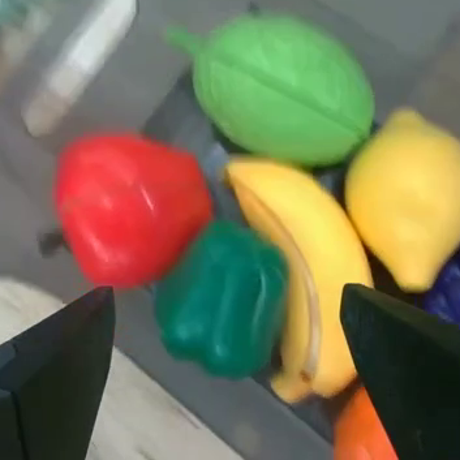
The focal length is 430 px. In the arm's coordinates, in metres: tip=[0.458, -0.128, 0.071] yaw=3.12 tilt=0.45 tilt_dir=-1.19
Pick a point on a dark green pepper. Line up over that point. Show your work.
Dark green pepper: at (222, 300)
Spot straight below the gripper: (238, 290)
Error right in the picture ≈ -0.005 m
Error up in the picture ≈ -0.003 m
Picture right, in the arm's axes = (cos(yaw), sin(yaw)) = (cos(3.12), sin(3.12)) = (-1.000, 0.022)
Picture up, in the arm's axes = (-sin(yaw), cos(yaw)) = (-0.022, -1.000)
Move = error right · picture right + error up · picture up = -0.005 · (-1.000, 0.022) + (-0.003) · (-0.022, -1.000) = (0.005, 0.003) m
Target = tip + move = (0.458, -0.128) + (0.005, 0.003) = (0.463, -0.125) m
Length of the move = √(0.005² + 0.003²) = 0.006 m
Lined up before the move (within 0.02 m)? 0.006 < 0.02, so yes
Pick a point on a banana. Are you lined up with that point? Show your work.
Banana: at (314, 284)
Spot straight below the gripper: (238, 290)
Error right in the picture ≈ 0.026 m
Error up in the picture ≈ 0.002 m
Picture right, in the arm's axes = (cos(yaw), sin(yaw)) = (cos(3.12), sin(3.12)) = (-1.000, 0.022)
Picture up, in the arm's axes = (-sin(yaw), cos(yaw)) = (-0.022, -1.000)
Move = error right · picture right + error up · picture up = 0.026 · (-1.000, 0.022) + 0.002 · (-0.022, -1.000) = (-0.026, -0.001) m
Target = tip + move = (0.458, -0.128) + (-0.026, -0.001) = (0.432, -0.129) m
Length of the move = √((-0.026)² + (-0.001)²) = 0.026 m
Lined up (within 0.02 m)? 0.026 ≥ 0.02, so no
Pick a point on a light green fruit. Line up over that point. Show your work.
Light green fruit: at (283, 87)
Spot straight below the gripper: (238, 290)
Error right in the picture ≈ 0.016 m
Error up in the picture ≈ 0.067 m
Picture right, in the arm's axes = (cos(yaw), sin(yaw)) = (cos(3.12), sin(3.12)) = (-1.000, 0.022)
Picture up, in the arm's axes = (-sin(yaw), cos(yaw)) = (-0.022, -1.000)
Move = error right · picture right + error up · picture up = 0.016 · (-1.000, 0.022) + 0.067 · (-0.022, -1.000) = (-0.017, -0.067) m
Target = tip + move = (0.458, -0.128) + (-0.017, -0.067) = (0.441, -0.195) m
Length of the move = √((-0.017)² + (-0.067)²) = 0.069 m
Lined up before the move (within 0.02 m)? 0.069 ≥ 0.02, so no
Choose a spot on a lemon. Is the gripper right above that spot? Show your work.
Lemon: at (412, 197)
Spot straight below the gripper: (238, 290)
Error right in the picture ≈ 0.056 m
Error up in the picture ≈ 0.031 m
Picture right, in the arm's axes = (cos(yaw), sin(yaw)) = (cos(3.12), sin(3.12)) = (-1.000, 0.022)
Picture up, in the arm's axes = (-sin(yaw), cos(yaw)) = (-0.022, -1.000)
Move = error right · picture right + error up · picture up = 0.056 · (-1.000, 0.022) + 0.031 · (-0.022, -1.000) = (-0.057, -0.030) m
Target = tip + move = (0.458, -0.128) + (-0.057, -0.030) = (0.401, -0.158) m
Length of the move = √((-0.057)² + (-0.030)²) = 0.064 m
Lined up (within 0.02 m)? 0.064 ≥ 0.02, so no
